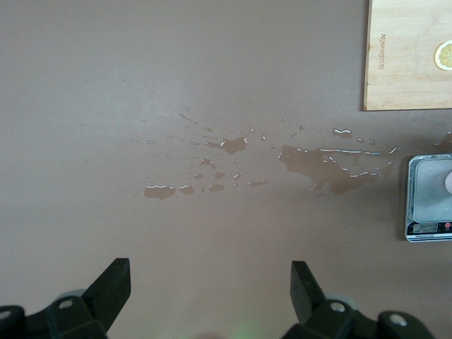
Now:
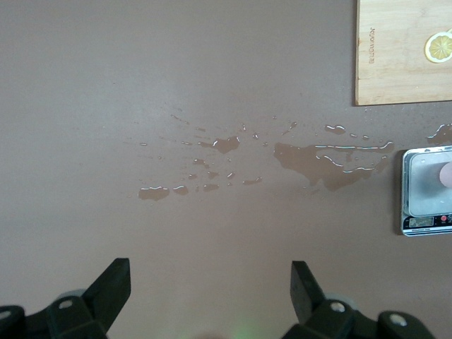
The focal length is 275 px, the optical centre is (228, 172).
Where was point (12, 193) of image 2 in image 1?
[17, 188]
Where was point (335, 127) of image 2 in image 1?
[343, 131]
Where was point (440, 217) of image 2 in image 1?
[444, 224]
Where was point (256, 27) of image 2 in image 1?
[268, 29]
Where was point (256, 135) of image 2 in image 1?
[263, 137]
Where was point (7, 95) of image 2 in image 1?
[16, 89]
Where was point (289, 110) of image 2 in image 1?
[298, 113]
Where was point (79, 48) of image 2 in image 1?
[89, 44]
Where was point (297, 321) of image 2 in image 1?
on the gripper
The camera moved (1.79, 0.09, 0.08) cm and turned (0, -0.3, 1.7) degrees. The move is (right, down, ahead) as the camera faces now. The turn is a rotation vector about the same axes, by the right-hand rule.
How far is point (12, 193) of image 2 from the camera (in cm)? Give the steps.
Match in image 1: (17, 188)
Lens distortion: small
With the camera's turn undone = (17, 188) rotated by (0, 0.3, -1.7) degrees = (20, 194)
Shift in x = 20 - 12 = 8 px, too small to triangulate
Depth by eye ≈ 64.6 cm
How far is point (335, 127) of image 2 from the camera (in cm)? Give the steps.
Match in image 1: (343, 131)
Lens distortion: small
With the camera's turn undone = (343, 131) rotated by (0, 0.3, -1.7) degrees = (343, 127)
Shift in x = 343 - 335 = 8 px, too small to triangulate
Depth by eye ≈ 60.7 cm
